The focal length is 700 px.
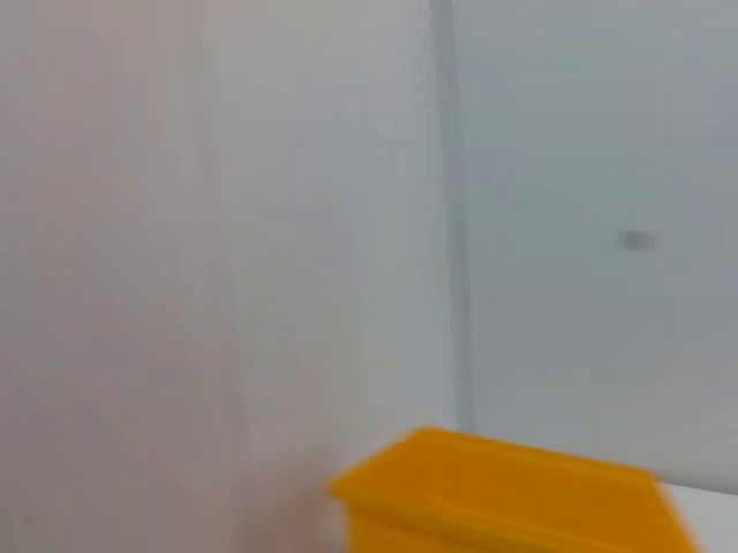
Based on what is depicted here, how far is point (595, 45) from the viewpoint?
2.394 ft

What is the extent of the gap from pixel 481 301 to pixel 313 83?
0.34 metres

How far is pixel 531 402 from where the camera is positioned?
81.2cm

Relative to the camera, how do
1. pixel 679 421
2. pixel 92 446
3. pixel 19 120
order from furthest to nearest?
pixel 679 421
pixel 92 446
pixel 19 120

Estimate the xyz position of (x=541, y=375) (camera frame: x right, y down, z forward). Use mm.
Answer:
(205, 109, 803)

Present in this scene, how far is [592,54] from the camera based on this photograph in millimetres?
732

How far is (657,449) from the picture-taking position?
759mm

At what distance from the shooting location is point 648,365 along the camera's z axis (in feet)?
2.46

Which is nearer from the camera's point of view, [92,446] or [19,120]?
[19,120]

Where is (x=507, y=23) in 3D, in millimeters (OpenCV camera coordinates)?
(158, -277, 766)

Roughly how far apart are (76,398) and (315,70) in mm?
351

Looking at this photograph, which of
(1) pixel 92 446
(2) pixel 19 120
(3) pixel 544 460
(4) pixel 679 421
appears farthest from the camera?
(4) pixel 679 421

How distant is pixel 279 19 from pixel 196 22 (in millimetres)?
100

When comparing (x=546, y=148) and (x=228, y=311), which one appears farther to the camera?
(x=546, y=148)

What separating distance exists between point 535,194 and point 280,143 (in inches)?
12.75

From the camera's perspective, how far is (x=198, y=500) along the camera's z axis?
0.51 meters

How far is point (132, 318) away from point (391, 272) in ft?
1.13

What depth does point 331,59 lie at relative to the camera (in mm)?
646

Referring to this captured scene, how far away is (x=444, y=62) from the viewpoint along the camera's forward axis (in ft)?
2.62

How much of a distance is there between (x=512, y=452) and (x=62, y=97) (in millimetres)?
392

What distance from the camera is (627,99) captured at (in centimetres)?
72.3

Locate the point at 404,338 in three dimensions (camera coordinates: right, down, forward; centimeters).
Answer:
(4.7, 6.5, 77.5)

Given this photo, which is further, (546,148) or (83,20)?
(546,148)
